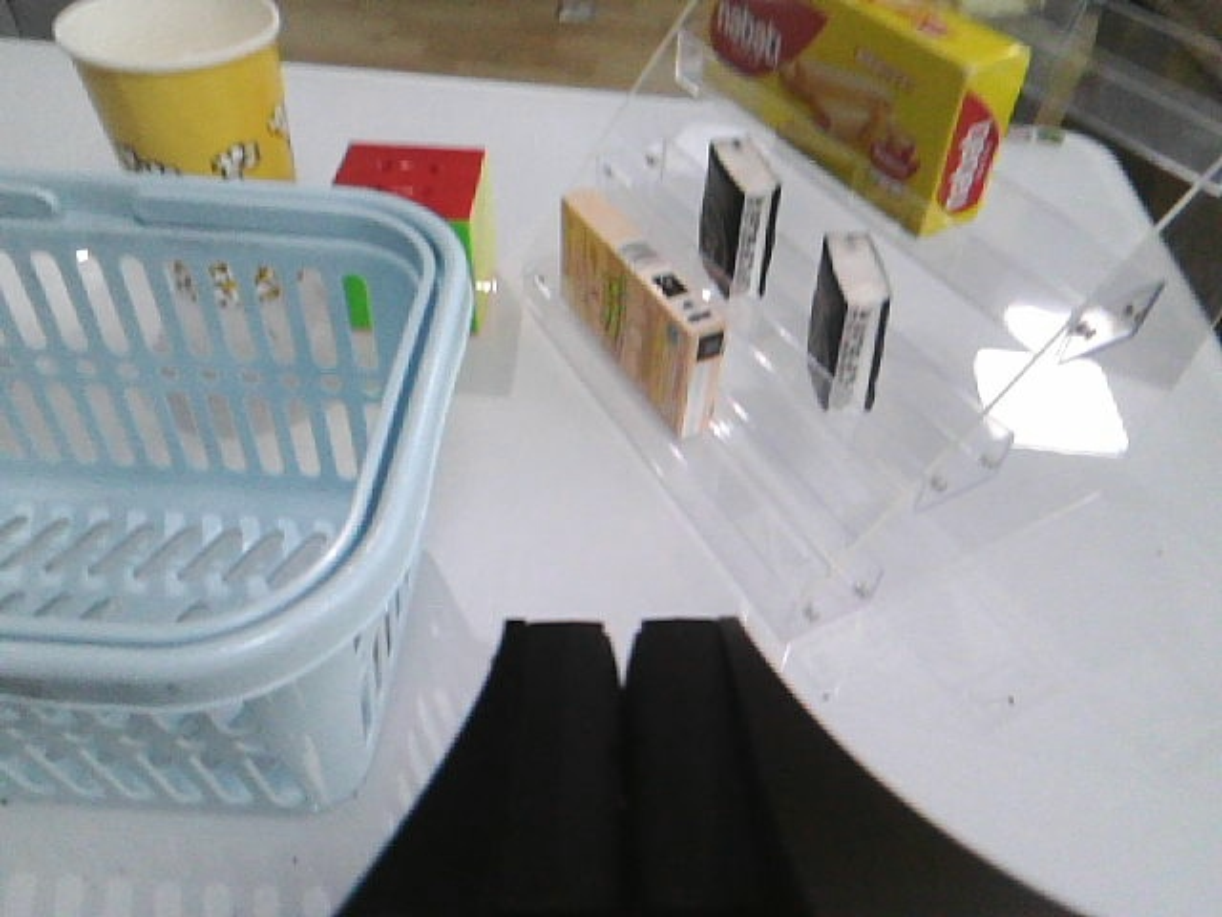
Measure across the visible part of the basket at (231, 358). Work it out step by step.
Actual size: about 24.7 cm
Edges: (217, 806), (237, 184)
Size in pixels = sqrt((237 - 217)^2 + (806 - 184)^2) = 622 px
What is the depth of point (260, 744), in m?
0.320
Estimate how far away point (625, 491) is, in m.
0.525
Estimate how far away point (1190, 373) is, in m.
0.620
